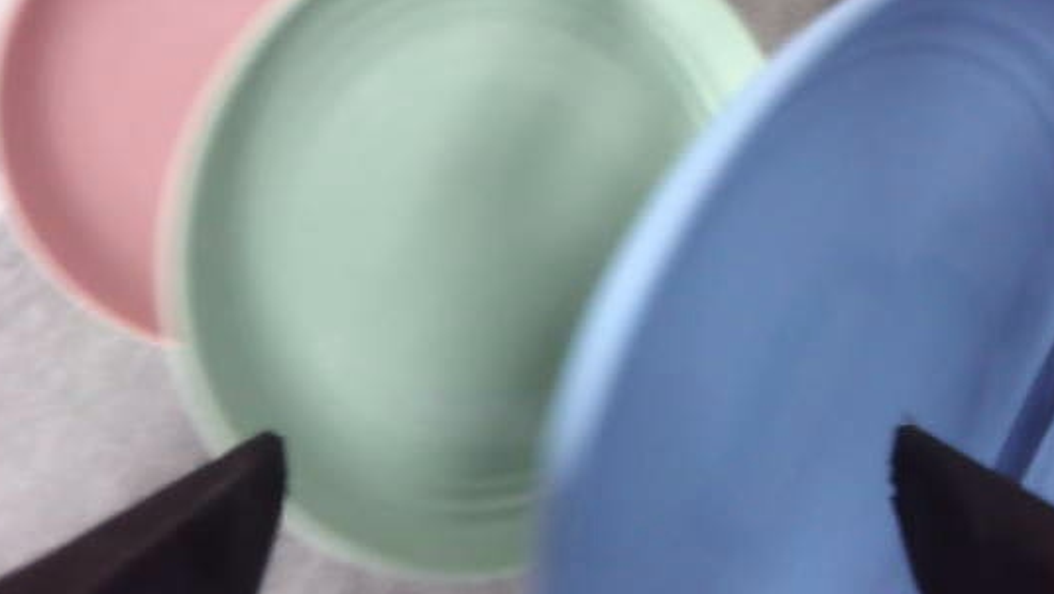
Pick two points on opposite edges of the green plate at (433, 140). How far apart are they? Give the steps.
Actual span ≈ 12.6 cm
Edges: (210, 110), (588, 290)
Span in the image = √((588 − 210)² + (290 − 110)²) = 419 px
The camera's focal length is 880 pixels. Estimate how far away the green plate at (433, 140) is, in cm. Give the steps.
Distance = focal length × actual span / span in the image = 880 × 12.6 / 419 = 26.5 cm
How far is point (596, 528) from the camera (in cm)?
12.9
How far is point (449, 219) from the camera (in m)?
0.27
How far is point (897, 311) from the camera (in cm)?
18.5
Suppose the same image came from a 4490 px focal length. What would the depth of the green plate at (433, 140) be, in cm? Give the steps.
Distance = focal length × actual span / span in the image = 4490 × 12.6 / 419 = 135.0 cm
